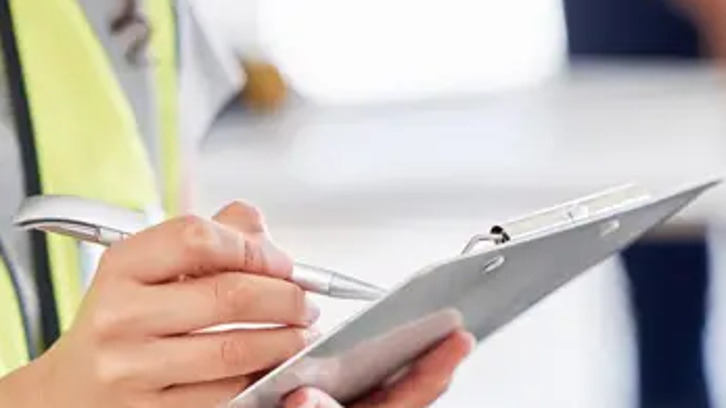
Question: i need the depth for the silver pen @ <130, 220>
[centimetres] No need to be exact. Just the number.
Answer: 103

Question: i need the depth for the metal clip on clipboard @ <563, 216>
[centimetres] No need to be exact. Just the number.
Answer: 104

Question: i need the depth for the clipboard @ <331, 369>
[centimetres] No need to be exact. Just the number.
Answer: 102

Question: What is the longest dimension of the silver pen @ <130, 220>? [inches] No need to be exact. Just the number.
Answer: 5

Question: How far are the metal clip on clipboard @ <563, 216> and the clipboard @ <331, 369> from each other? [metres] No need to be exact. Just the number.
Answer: 0.10

